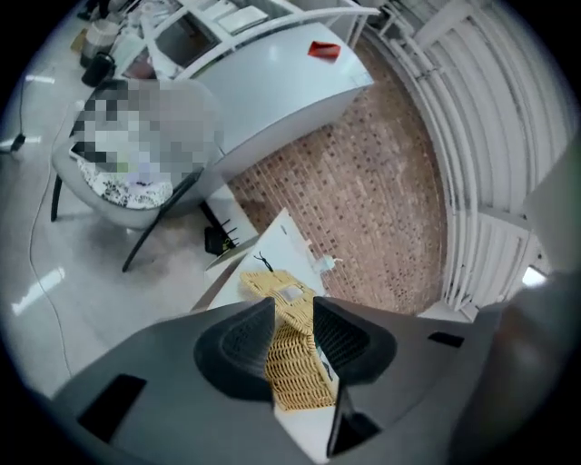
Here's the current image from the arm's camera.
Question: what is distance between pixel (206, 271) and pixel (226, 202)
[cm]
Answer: 63.9 cm

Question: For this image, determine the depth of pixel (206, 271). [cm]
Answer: 91.7 cm

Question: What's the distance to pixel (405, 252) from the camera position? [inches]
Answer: 54.9 in

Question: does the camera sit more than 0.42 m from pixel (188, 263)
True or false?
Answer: true

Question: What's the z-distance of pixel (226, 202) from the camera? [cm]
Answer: 120.8 cm

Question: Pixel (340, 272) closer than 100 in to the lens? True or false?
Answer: true

